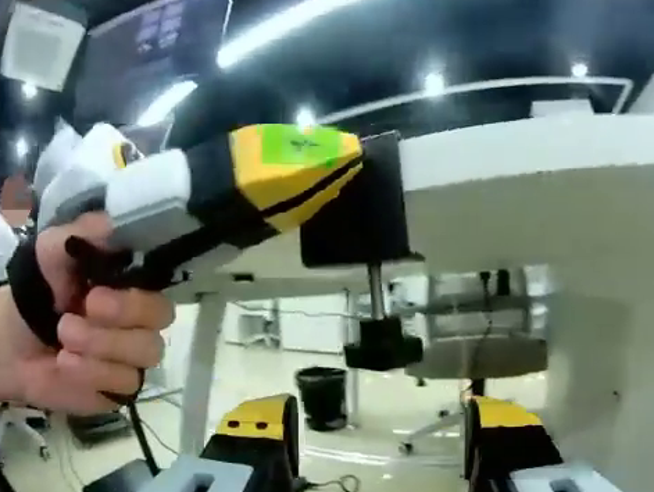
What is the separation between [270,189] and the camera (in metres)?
0.101

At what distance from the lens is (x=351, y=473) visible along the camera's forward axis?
813 millimetres

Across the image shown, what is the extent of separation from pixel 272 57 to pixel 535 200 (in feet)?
10.218

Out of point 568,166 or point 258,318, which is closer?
point 568,166

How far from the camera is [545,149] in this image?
8.9 centimetres

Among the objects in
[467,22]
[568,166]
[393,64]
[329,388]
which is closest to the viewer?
[568,166]

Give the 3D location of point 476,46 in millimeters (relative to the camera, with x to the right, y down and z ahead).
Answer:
(1347, -2010, 2117)

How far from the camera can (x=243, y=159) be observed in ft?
0.312

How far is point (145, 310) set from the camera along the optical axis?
4.47 inches

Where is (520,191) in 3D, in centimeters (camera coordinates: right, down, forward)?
(8.3, -2.5, 10.6)

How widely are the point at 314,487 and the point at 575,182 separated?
1074 mm

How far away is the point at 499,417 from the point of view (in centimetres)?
7.0

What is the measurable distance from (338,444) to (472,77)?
135.73 inches

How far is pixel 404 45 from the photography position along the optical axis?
2.289 meters

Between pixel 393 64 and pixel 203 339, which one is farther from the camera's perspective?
pixel 393 64

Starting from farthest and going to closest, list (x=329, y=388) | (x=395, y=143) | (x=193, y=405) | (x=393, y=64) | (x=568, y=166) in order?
(x=393, y=64), (x=329, y=388), (x=193, y=405), (x=395, y=143), (x=568, y=166)

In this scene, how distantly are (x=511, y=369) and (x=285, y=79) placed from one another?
3.230m

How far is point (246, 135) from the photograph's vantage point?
0.098 metres

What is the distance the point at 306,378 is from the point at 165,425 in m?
0.840

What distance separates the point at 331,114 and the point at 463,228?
3657 millimetres

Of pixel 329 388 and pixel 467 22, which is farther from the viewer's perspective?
pixel 467 22

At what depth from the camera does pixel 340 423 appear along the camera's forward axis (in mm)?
1223

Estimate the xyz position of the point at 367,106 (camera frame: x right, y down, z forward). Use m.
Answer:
(0.421, -1.678, 3.220)
